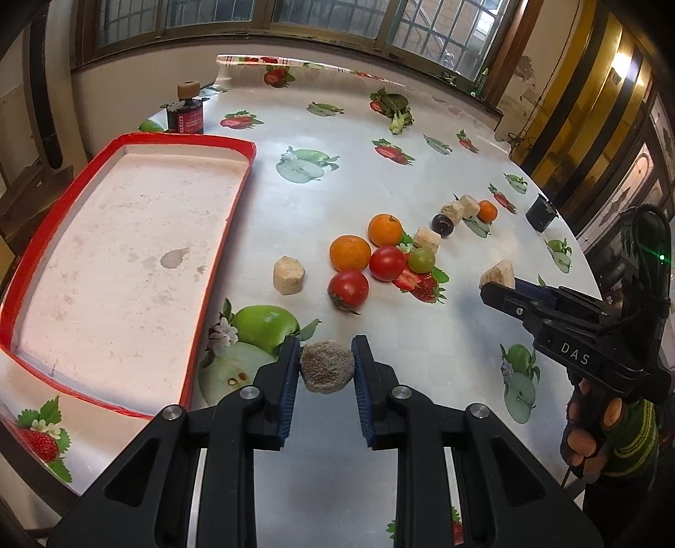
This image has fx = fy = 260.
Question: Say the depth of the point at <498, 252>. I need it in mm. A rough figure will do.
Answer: Around 317 mm

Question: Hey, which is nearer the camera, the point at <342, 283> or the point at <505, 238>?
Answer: The point at <342, 283>

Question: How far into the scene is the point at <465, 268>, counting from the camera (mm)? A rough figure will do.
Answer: Around 276 mm

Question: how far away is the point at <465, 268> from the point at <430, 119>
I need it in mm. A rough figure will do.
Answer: Around 515 mm

